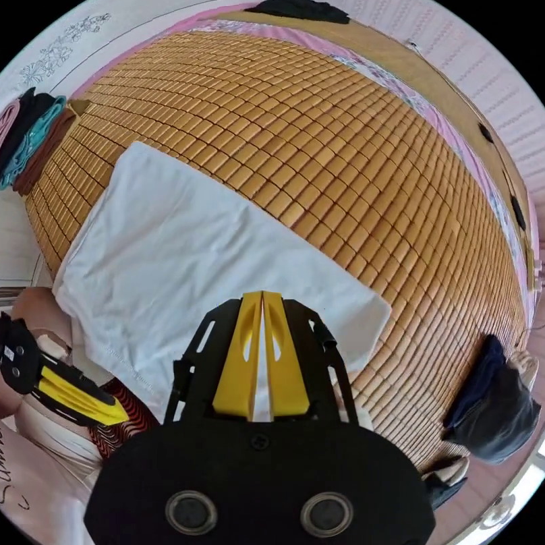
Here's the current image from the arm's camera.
what depth is the surface at x=234, y=150 at
A) 7 centimetres
B) 24 centimetres
C) 4 centimetres
D) 13 centimetres
B) 24 centimetres
What's the distance from my viewpoint to the surface at x=403, y=237?
A) 25 centimetres
B) 12 centimetres
A) 25 centimetres
Which has the larger depth value, the surface at x=162, y=136 or the surface at x=279, y=405?
A) the surface at x=162, y=136
B) the surface at x=279, y=405
A) the surface at x=162, y=136
Say the depth of the surface at x=380, y=166.
A) 13 centimetres
B) 26 centimetres
C) 6 centimetres
B) 26 centimetres
